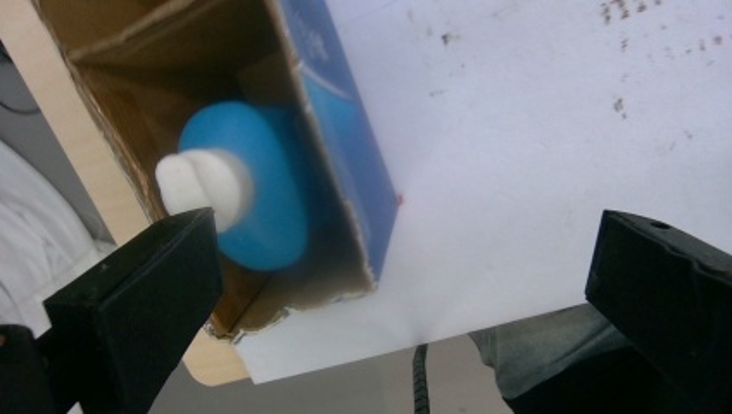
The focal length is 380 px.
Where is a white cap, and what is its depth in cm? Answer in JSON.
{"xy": [237, 195], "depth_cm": 13.9}
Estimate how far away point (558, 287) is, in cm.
33.7
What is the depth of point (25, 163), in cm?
114.6
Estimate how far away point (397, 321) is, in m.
0.367
